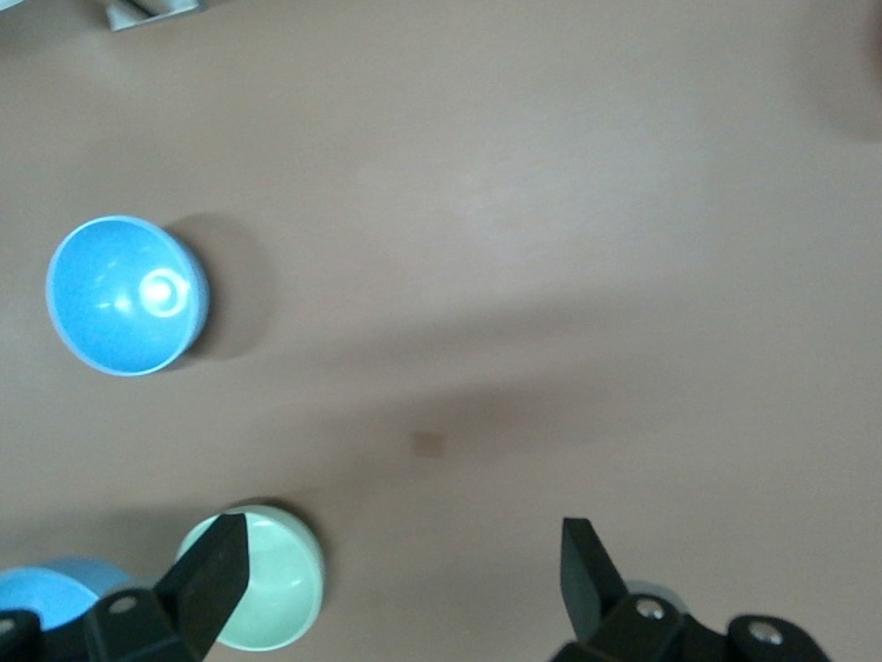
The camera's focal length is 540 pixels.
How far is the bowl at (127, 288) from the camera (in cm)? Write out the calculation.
Actual span: about 13.3 cm
Edge pixels: (70, 348), (178, 241)
Span in the image = sqrt((178 - 70)^2 + (348 - 241)^2) = 152 px
Depth = focal length * actual span / span in the image = 540 * 13.3 / 152 = 47.2 cm
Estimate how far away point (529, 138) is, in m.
0.449
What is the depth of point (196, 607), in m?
0.118
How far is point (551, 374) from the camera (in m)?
0.473
